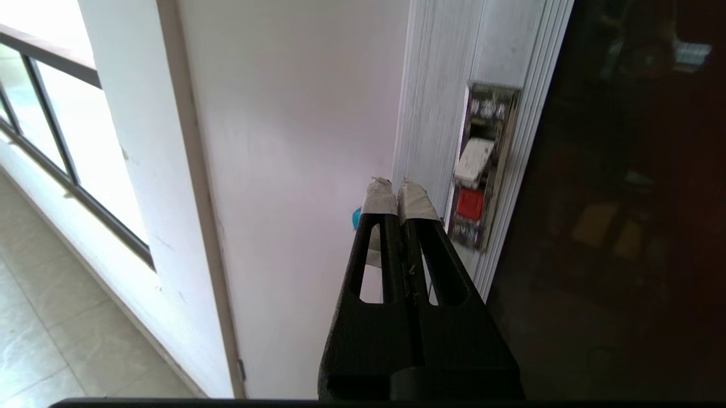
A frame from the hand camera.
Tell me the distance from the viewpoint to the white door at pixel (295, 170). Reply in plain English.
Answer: The camera sees the white door at pixel (295, 170) at a depth of 62.2 centimeters.
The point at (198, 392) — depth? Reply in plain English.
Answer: The distance from the camera to the point at (198, 392) is 144.8 centimeters.
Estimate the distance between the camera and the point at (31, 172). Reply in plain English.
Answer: From where the picture was taken, the point at (31, 172) is about 225.4 centimeters away.
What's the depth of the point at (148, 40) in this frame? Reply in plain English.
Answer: The point at (148, 40) appears at a camera distance of 72.1 centimeters.
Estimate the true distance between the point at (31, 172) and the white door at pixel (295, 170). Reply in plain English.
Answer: The 3D distance between the point at (31, 172) and the white door at pixel (295, 170) comes to 253.1 centimeters.
